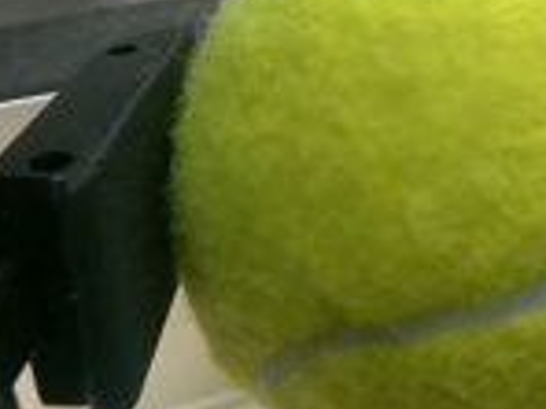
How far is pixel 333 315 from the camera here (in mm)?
62

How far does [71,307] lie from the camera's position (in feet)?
0.266

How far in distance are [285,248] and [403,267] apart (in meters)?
0.010

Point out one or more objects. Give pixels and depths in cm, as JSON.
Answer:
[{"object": "ball", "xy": [485, 200], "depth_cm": 5.4}]

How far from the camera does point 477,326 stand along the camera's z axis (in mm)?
56

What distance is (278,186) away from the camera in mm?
63

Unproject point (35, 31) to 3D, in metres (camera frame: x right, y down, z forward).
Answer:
(-0.456, -0.343, 1.653)

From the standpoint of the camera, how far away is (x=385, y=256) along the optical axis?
0.058m

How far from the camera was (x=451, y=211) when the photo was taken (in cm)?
5.5

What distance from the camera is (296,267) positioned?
0.063 m

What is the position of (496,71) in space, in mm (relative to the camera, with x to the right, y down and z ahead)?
(16, -9, 54)

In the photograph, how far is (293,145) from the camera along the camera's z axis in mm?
61

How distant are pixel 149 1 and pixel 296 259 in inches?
67.99

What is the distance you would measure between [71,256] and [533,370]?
4.4cm

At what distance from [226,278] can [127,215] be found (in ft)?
0.060
